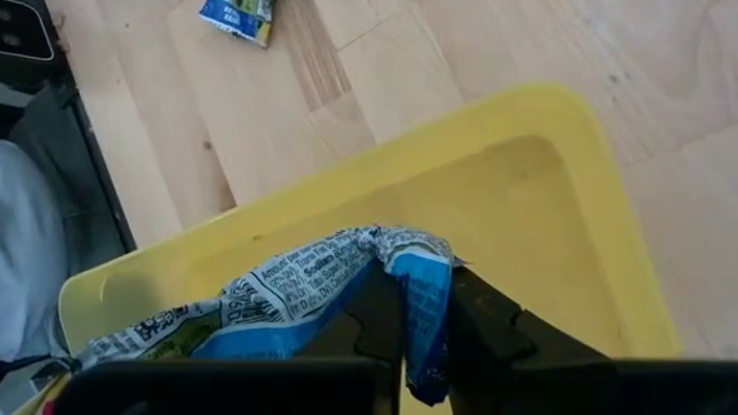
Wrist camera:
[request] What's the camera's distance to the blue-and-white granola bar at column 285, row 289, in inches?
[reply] ~4.1 in
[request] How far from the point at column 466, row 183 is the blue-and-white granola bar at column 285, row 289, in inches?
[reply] ~4.5 in
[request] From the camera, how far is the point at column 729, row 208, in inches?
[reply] ~6.0 in
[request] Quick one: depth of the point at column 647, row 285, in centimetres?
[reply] ~16.6 cm
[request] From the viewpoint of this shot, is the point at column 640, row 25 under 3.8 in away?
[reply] No
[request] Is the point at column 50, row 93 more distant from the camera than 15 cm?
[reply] Yes
